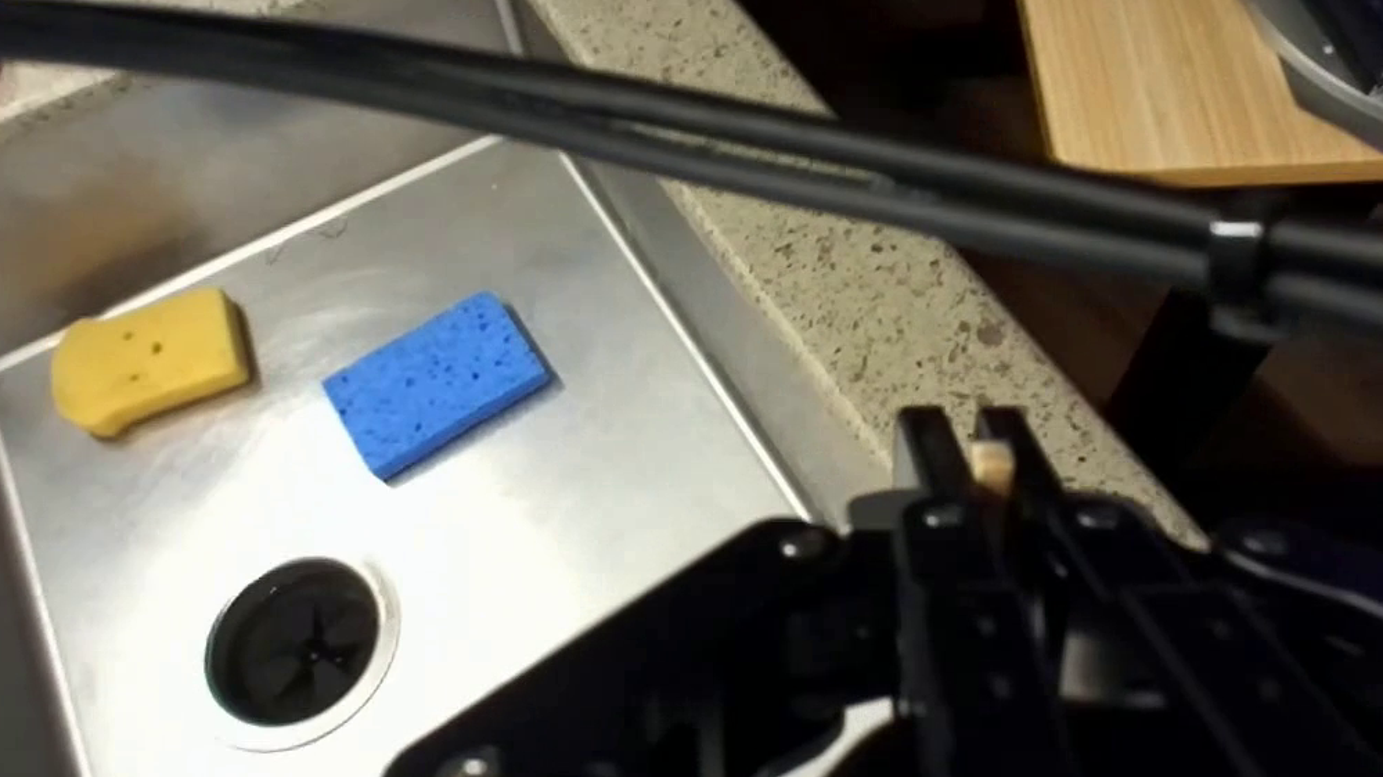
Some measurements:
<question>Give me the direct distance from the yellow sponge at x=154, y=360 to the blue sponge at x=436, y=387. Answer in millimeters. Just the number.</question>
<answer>168</answer>
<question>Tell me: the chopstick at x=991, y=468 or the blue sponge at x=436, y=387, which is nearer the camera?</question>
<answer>chopstick</answer>
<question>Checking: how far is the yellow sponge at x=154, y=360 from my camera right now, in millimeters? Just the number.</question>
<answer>591</answer>
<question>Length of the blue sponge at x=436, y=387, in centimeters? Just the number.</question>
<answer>11.3</answer>
